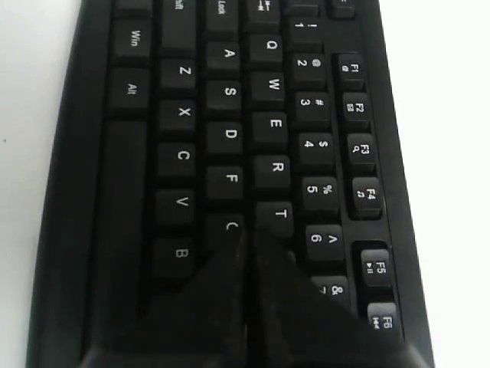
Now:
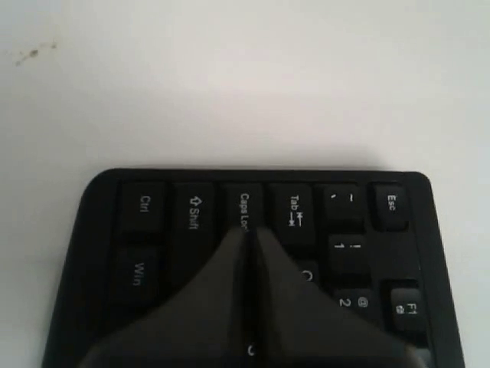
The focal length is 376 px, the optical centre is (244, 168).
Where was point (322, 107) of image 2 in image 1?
out of view
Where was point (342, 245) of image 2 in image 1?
[301, 25]
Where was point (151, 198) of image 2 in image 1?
out of view
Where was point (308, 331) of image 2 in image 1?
on the gripper
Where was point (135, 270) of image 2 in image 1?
[132, 36]
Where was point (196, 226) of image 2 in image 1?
[181, 7]
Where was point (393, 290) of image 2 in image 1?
[339, 57]
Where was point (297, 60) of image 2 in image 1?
out of view
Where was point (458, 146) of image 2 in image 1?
out of view
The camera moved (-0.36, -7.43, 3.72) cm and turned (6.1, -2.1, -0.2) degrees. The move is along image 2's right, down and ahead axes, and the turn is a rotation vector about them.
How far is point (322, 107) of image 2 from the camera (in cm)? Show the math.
Same point in image 1: out of view, so can't triangulate
Depth by eye ~ 18.3 cm
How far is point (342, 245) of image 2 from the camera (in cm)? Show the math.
Same point in image 1: (301, 25)
Lens distortion: small
With the camera's turn undone = (301, 25) rotated by (-6.1, 2.1, 0.2) degrees = (313, 69)
Disparity in y = 69 - 245 = -176 px
Pixels from centre = 69 - 168 = -99 px
Depth = (focal length * move down - pixels from centre * move ahead) / disparity = (376 * (-7.43) - (-99) * 3.72) / (-176) = (-2793.68 - (-368.28)) / (-176) = -2425.4 / (-176) = 13.8 cm
